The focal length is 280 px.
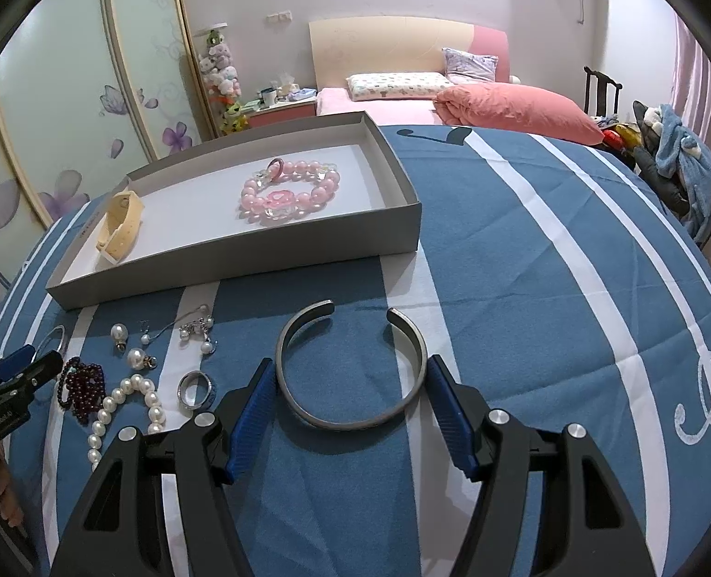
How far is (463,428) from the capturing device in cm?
7.3

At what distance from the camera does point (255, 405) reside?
88mm

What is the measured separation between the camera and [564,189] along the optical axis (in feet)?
0.733

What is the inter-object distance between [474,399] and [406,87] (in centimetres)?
179.6

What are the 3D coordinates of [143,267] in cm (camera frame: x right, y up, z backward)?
(-13.8, 1.4, -14.8)

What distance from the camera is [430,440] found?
0.345ft

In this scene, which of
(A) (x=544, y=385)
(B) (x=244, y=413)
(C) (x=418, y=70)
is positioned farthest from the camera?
(C) (x=418, y=70)

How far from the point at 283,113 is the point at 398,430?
1.951 meters

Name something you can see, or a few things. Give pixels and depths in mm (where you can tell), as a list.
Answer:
- open cuff [348, 368]: 130 mm
- grey tray [241, 263]: 161 mm
- blue cloth [515, 249]: 172 mm
- ring [195, 390]

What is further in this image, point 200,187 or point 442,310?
point 200,187

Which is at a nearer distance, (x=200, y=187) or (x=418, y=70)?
(x=200, y=187)

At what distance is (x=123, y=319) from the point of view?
15.8 centimetres

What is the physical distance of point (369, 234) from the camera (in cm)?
15.7

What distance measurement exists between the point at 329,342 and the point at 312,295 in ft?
0.105

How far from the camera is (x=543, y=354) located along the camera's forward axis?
123mm

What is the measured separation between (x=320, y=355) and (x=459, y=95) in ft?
4.037

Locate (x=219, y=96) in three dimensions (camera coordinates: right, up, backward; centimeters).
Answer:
(-96.2, 136.9, -150.9)

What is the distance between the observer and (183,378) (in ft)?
0.414
